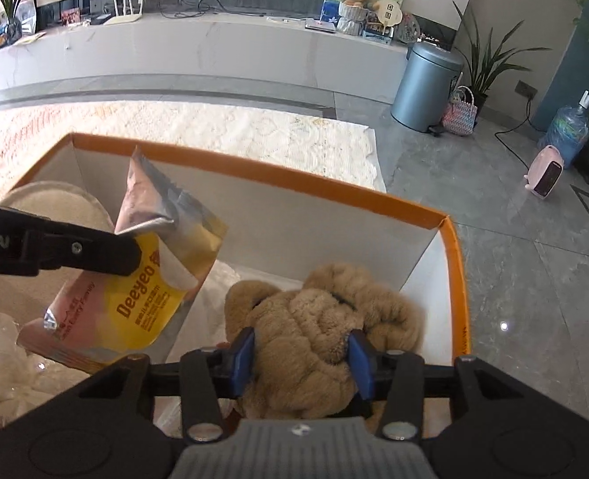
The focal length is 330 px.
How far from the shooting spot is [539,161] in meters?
1.236

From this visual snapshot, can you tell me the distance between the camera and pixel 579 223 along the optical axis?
1253 millimetres

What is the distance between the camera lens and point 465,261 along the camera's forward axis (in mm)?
943

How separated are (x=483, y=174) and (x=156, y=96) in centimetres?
153.6

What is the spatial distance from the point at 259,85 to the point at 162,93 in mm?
469

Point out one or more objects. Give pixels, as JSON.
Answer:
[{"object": "brown fuzzy plush toy", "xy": [323, 314]}]

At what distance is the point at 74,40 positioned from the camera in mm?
1268

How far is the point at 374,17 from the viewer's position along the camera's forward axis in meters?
1.355

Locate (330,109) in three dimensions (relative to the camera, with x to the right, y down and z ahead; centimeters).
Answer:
(16.1, -60.0, 144.0)

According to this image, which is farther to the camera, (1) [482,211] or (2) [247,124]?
(1) [482,211]

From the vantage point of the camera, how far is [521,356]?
0.734 meters

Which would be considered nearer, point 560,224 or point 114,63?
point 560,224

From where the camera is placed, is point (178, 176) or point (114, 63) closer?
point (178, 176)

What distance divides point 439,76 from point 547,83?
107.5cm

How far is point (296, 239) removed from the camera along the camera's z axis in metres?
0.216

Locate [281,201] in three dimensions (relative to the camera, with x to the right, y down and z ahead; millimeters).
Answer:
(-8, -24, 210)

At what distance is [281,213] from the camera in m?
0.212

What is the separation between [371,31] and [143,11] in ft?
4.007
